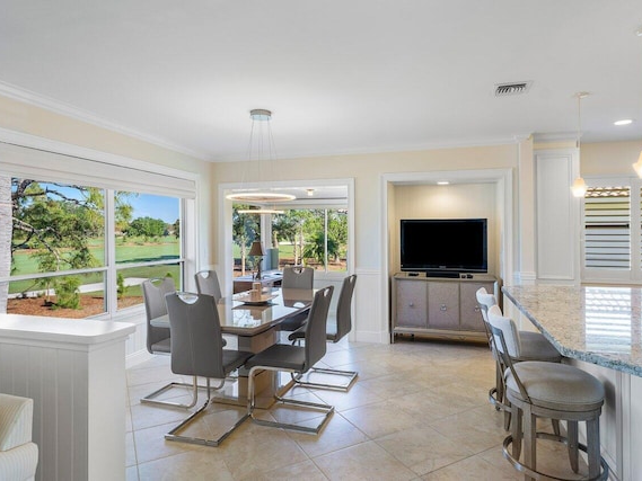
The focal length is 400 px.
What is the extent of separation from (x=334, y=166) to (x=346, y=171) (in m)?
0.18

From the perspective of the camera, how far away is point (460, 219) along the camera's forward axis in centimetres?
535

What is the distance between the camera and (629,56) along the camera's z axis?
8.06 ft

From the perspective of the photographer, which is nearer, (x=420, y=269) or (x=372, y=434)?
(x=372, y=434)

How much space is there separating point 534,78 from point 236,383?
3476 mm

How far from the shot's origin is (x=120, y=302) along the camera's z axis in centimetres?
427

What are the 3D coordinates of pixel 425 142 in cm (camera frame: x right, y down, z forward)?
(125, -116, 473)

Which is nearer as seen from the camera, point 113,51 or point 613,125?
point 113,51

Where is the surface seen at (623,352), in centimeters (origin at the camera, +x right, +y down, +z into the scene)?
(109, 40, 142)

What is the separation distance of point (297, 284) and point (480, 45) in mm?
3124

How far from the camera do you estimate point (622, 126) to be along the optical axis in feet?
13.2

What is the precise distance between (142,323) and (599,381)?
4148 mm

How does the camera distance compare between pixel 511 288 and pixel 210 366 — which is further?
pixel 511 288

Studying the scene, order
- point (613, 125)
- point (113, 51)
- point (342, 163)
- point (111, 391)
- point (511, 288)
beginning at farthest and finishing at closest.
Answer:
point (342, 163) → point (613, 125) → point (511, 288) → point (113, 51) → point (111, 391)

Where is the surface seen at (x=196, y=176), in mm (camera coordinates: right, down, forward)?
(-1635, -849, 5347)

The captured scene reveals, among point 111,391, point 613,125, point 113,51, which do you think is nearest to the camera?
point 111,391

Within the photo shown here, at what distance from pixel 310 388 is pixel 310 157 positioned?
296cm

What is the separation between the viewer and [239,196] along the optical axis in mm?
3732

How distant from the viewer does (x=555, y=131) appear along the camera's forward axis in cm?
421

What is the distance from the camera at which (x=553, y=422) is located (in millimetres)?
2465

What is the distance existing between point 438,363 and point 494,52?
120 inches

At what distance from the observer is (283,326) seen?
13.5ft

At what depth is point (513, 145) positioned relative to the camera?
4518mm
